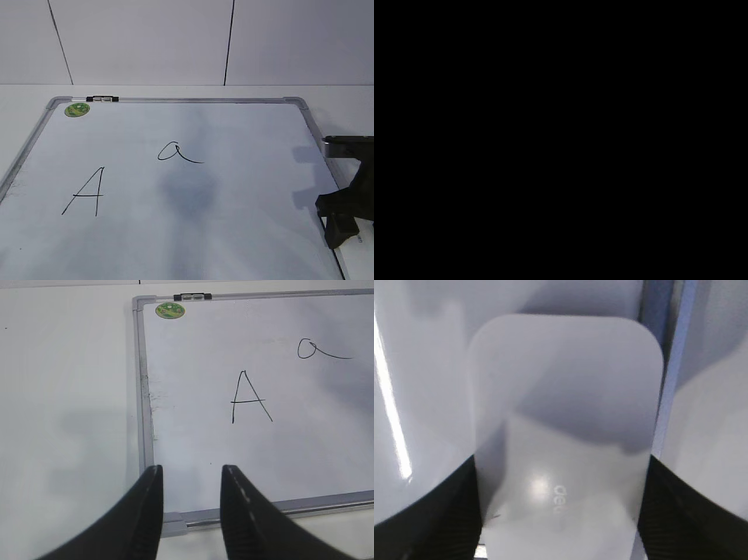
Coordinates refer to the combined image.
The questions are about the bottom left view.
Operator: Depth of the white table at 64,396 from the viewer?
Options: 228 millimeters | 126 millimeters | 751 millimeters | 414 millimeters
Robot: 414 millimeters
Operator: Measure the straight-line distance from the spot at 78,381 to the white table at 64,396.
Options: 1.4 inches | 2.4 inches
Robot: 1.4 inches
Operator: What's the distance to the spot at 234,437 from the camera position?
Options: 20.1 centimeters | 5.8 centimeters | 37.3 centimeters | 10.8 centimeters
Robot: 37.3 centimeters
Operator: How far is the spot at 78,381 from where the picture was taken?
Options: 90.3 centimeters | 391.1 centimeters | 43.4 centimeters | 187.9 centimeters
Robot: 43.4 centimeters
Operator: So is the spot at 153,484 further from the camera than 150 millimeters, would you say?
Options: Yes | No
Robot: No
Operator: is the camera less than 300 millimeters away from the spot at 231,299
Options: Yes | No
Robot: No
